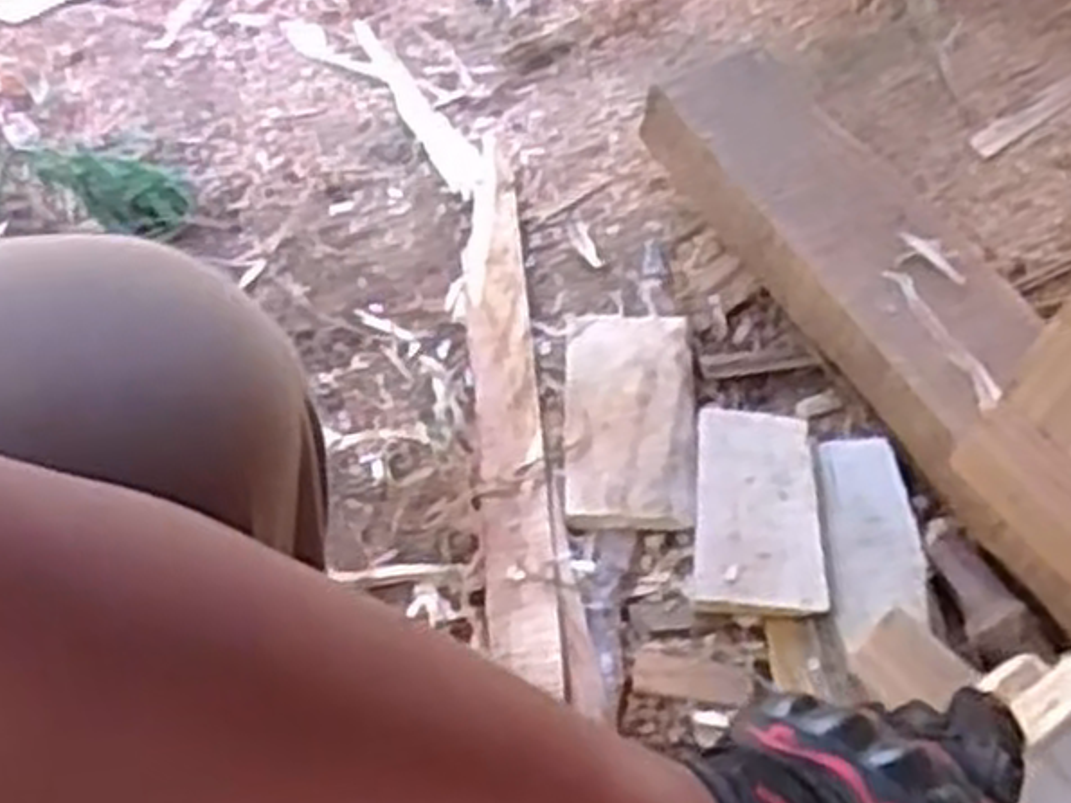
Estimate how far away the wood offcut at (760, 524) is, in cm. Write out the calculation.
Opposite edges: (760, 412), (760, 616)
True size ≈ 13.9 cm
Size in pixels = 616 - 412 = 204 px
Focal length ≈ 1410 px
Distance from the camera = focal length · true size / size in pixels = 1410 · 13.9 / 204 = 96.1 cm
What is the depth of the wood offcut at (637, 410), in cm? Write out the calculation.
Opposite edges: (631, 316), (631, 530)
True size ≈ 15.3 cm
Size in pixels = 530 - 316 = 214 px
Distance from the camera = focal length · true size / size in pixels = 1410 · 15.3 / 214 = 100.8 cm
